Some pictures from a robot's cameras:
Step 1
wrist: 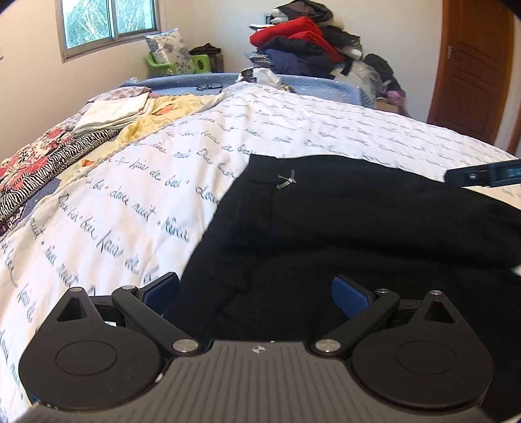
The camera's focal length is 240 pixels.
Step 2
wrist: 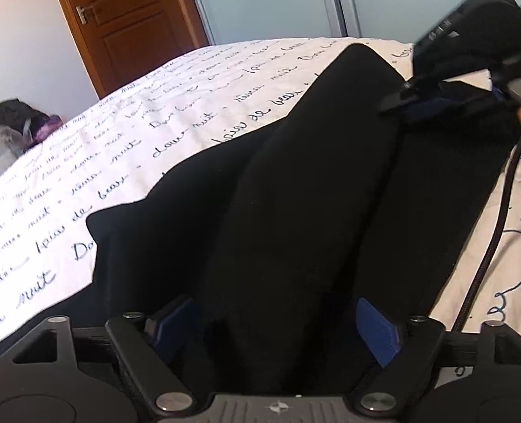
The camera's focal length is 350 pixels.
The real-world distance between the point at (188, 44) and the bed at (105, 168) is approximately 92.7 inches.
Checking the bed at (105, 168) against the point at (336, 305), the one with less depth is the point at (336, 305).
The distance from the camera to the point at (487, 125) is 7.3 inches.
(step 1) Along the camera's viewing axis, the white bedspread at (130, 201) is 11.4 inches out.
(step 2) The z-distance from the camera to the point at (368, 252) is 6.4 inches.
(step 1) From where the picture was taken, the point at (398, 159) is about 14.9 inches away.
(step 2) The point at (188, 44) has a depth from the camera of 92.5 inches.
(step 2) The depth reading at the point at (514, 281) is 4.8 inches.
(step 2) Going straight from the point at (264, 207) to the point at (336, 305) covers 2.3 inches.
